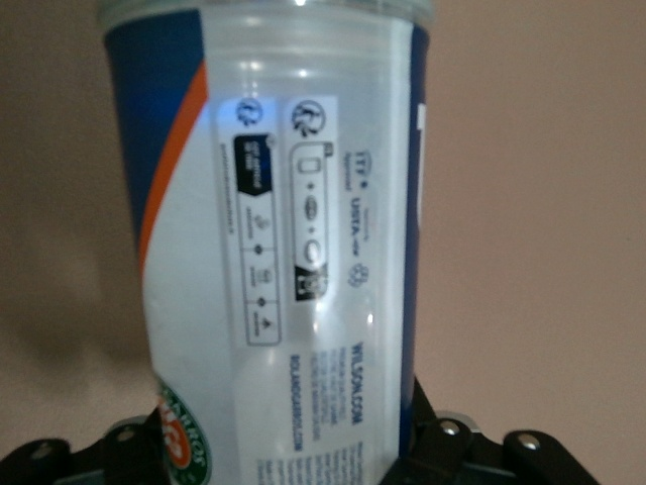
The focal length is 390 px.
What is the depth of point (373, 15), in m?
0.08
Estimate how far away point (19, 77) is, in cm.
12.3
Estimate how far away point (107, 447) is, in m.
0.10
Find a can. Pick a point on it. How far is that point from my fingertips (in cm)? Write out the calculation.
Where the fingertips would meet: pixel (299, 386), depth ≈ 16.4 cm
Can: pixel (273, 115), depth ≈ 7.0 cm
Forward = object depth − fingertip depth = 7.0 − 16.4 = -9.4 cm
Right of the fingertips ≈ 0.1 cm
Down from the fingertips ≈ -8.3 cm
Straight-line distance = √(forward² + right² + down²) = √((-9.4)² + 0.1² + (-8.3)²) = 12.5 cm
